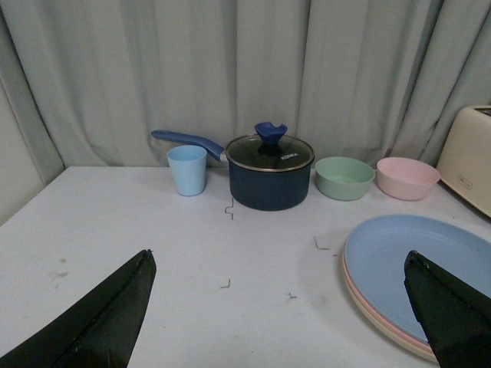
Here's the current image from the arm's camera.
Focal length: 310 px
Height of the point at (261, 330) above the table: 0.0 centimeters
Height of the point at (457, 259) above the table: 1.6 centimeters
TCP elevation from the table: 26.0 centimeters
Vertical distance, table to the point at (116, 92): 18.4 centimeters
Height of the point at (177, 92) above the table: 18.3 centimeters
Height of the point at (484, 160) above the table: 9.7 centimeters
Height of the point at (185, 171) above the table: 6.1 centimeters
